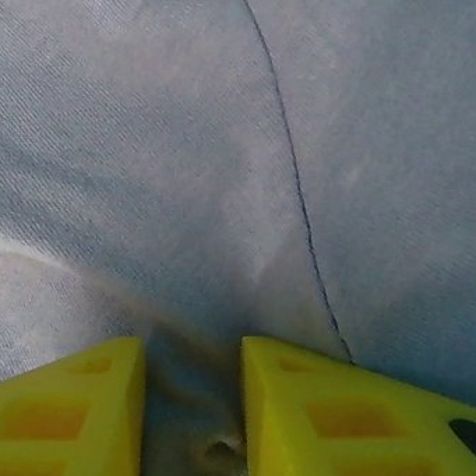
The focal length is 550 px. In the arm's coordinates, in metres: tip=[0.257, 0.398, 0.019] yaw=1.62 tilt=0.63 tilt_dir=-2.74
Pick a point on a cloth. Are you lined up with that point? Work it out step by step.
Cloth: pixel (197, 85)
Going straight down, the gripper lands at: (202, 355)
Offset right in the picture ≈ 0.000 m
Offset up in the picture ≈ 0.050 m
Picture right, in the arm's axes = (cos(yaw), sin(yaw)) = (cos(1.62), sin(1.62)) = (-0.049, 0.999)
Picture up, in the arm's axes = (-sin(yaw), cos(yaw)) = (-0.999, -0.049)
Move = offset right × picture right + offset up × picture up = 0.000 × (-0.049, 0.999) + 0.050 × (-0.999, -0.049) = (-0.050, -0.002) m
New position = tip + move = (0.257, 0.398) + (-0.050, -0.002) = (0.207, 0.396) m
Distance to move = √((-0.050)² + (-0.002)²) = 0.050 m
Lined up (within 0.02 m)? 0.050 ≥ 0.02, so no
